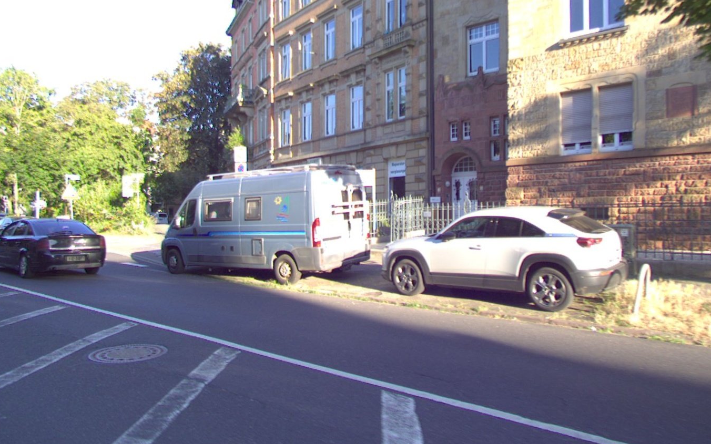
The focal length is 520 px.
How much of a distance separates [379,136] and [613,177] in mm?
11029

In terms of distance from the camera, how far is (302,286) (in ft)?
36.5

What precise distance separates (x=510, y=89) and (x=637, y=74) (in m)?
3.75

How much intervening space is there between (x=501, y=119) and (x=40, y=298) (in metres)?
15.9

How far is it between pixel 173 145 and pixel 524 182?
36.3 meters

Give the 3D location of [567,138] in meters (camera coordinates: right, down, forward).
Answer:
(6.61, -2.53, 16.38)

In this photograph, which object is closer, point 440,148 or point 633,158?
point 633,158

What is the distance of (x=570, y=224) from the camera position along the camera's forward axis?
8022 mm

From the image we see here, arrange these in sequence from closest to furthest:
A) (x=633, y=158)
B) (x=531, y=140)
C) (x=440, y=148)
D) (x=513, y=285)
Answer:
(x=513, y=285) < (x=633, y=158) < (x=531, y=140) < (x=440, y=148)

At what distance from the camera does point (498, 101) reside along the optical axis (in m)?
19.5

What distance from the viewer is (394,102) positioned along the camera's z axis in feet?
76.4

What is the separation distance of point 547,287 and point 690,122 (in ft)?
30.5

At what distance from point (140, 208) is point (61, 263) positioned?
20934 millimetres

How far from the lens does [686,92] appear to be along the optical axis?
1423cm

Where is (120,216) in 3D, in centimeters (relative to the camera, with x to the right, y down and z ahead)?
(-1453, -31, 3221)

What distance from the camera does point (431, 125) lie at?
2157 cm

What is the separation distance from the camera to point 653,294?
7.92 meters

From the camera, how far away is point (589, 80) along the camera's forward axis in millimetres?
15773

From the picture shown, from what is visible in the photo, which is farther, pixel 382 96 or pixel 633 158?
pixel 382 96

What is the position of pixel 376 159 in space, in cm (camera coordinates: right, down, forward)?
(99, -282, 2411)

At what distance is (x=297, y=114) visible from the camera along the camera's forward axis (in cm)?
3004

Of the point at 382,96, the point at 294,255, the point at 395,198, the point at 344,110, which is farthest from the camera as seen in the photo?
the point at 344,110

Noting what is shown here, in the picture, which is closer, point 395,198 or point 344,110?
point 395,198
